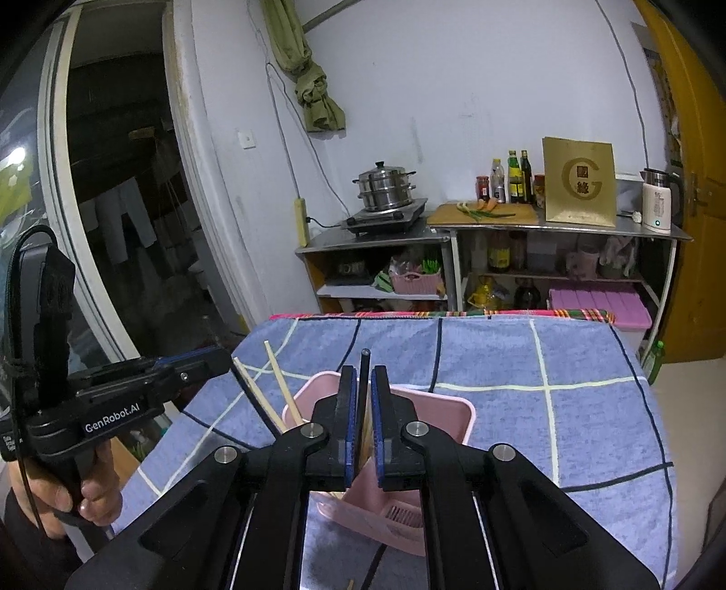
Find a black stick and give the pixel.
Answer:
[365,364]

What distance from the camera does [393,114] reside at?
1230mm

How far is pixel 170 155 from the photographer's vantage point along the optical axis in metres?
2.030

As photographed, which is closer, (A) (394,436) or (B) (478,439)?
(A) (394,436)

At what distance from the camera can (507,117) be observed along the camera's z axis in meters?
0.986

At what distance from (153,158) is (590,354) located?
3.416m

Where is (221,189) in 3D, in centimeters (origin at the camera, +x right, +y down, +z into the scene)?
(-57.8, -47.5, 98.1)

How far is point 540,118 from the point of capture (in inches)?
35.48

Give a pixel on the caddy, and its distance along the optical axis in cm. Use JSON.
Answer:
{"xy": [453, 408], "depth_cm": 19.2}

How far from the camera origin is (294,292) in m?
1.364

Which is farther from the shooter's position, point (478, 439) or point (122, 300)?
point (122, 300)

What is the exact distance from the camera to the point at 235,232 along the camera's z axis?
1.067m

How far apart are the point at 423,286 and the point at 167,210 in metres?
2.806

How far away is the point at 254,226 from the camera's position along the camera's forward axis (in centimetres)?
111.1

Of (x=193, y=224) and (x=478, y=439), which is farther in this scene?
(x=193, y=224)

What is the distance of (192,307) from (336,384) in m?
3.264

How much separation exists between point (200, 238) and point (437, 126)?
1598 millimetres

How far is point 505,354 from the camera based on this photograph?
38.7 cm

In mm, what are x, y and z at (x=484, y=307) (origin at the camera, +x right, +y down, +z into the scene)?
(611, 15, 1290)
